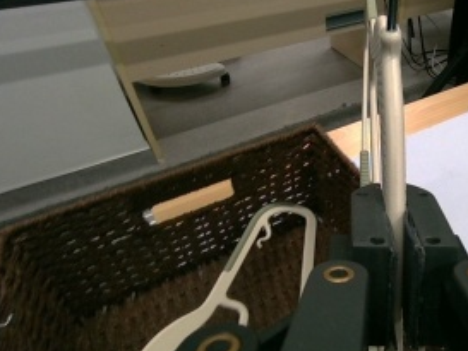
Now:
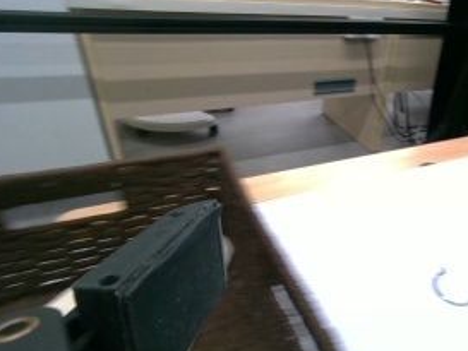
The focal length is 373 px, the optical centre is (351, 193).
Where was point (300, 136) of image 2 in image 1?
[314, 75]
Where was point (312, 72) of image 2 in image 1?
[324, 6]
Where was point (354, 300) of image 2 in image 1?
hidden
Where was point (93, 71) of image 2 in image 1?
[105, 33]
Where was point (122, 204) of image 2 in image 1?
[230, 190]
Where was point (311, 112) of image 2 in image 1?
[319, 47]
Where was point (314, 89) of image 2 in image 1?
[326, 25]
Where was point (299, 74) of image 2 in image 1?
[310, 10]
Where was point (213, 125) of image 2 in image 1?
[224, 74]
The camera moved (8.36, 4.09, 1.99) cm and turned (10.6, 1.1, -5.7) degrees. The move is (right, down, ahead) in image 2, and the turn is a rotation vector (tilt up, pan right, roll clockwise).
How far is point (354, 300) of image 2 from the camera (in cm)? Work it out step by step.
Match in image 1: hidden, so can't triangulate
Depth ≈ 36.8 cm
